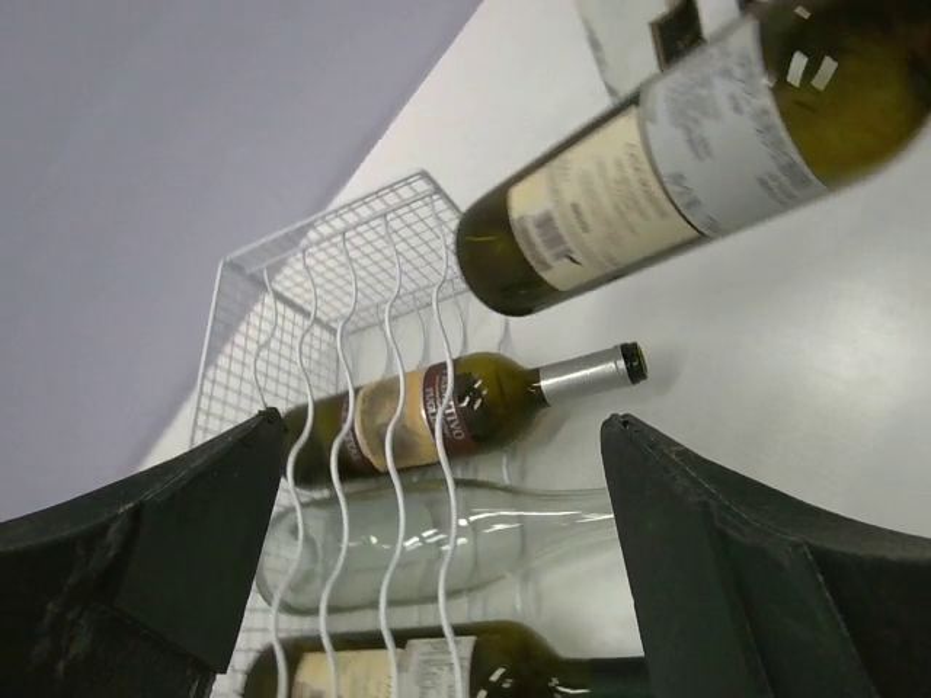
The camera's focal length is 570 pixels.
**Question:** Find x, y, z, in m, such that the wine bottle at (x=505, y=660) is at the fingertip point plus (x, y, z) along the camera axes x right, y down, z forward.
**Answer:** (0.026, 0.148, 0.159)

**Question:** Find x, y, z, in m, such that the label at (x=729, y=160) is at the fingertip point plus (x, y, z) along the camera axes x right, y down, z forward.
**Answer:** (0.098, -0.088, 0.050)

